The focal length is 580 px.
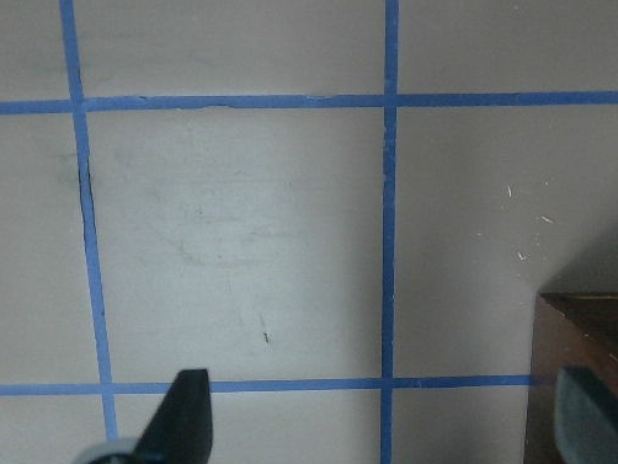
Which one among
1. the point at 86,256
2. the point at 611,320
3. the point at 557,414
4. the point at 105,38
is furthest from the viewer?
the point at 86,256

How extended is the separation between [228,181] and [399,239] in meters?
0.14

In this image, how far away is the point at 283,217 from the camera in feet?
1.50

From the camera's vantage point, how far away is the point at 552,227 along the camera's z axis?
0.45 meters

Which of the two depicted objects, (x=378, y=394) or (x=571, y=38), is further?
(x=378, y=394)

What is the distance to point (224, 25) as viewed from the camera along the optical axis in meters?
0.43

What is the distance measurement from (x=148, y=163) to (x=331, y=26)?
17.4cm

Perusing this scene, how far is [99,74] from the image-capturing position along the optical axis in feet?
1.44

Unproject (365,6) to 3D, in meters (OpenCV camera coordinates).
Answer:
(0.041, -0.166, 0.422)

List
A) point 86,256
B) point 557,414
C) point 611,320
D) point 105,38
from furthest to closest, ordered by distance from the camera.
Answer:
point 86,256 → point 105,38 → point 611,320 → point 557,414

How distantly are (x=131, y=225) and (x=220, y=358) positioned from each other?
131 millimetres

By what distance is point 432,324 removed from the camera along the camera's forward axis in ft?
1.56

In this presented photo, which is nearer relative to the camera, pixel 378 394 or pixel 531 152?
pixel 531 152

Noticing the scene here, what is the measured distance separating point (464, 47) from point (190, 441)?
1.260 feet

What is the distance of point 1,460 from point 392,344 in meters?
0.35

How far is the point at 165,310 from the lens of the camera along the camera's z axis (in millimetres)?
477

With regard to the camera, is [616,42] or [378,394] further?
[378,394]

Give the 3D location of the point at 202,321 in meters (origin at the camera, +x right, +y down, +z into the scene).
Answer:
(-0.087, 0.074, 0.478)

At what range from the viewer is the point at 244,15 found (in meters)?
0.43

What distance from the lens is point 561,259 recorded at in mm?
459

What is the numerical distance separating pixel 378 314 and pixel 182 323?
161 millimetres

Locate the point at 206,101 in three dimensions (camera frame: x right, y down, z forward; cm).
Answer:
(-7.7, -9.9, 44.0)

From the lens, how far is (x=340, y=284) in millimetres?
469
